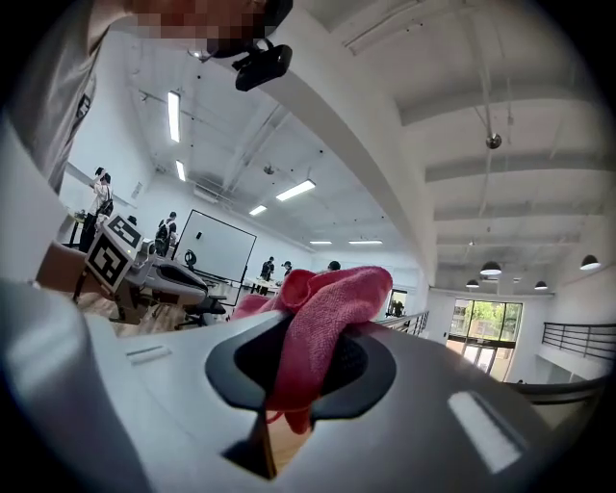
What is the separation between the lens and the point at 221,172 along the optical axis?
12.798ft

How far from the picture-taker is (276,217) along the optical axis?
6.015 meters

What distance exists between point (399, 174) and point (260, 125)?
2.401 m

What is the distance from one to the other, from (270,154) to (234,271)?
2.634 metres

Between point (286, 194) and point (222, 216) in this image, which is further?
point (222, 216)

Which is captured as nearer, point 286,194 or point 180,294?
point 180,294

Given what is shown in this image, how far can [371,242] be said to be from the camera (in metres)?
4.520

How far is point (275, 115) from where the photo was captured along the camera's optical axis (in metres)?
1.907

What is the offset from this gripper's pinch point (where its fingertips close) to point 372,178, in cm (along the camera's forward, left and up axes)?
(98.1, -56.0, 56.7)

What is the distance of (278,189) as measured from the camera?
14.331 ft

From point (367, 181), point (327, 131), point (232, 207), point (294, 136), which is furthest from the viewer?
point (232, 207)

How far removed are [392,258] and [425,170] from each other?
3.446 meters

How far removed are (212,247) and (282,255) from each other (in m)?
4.161

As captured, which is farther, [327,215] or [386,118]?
[327,215]

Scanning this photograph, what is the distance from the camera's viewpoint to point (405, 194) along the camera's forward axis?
1.423m

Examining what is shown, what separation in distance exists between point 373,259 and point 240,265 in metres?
4.833

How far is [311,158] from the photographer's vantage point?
2.913 meters

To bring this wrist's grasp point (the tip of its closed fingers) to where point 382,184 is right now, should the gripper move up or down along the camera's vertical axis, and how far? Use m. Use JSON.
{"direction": "up", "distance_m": 0.535}

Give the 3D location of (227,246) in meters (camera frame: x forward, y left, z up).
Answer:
(2.329, 1.359, -0.111)

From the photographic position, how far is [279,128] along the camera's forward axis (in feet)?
7.460

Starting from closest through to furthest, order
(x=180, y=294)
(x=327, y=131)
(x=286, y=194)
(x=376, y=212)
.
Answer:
(x=180, y=294)
(x=327, y=131)
(x=286, y=194)
(x=376, y=212)

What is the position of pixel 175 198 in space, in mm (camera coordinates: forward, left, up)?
(3998, 4619, 1478)

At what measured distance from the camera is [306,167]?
321.0cm

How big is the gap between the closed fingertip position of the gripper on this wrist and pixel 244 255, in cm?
265.8

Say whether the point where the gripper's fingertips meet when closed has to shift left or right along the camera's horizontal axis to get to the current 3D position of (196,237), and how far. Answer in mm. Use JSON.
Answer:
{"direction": "left", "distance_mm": 1755}

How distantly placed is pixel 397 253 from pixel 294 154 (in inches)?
188.31

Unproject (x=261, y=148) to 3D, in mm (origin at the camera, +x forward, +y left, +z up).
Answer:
(2684, 944, 1931)
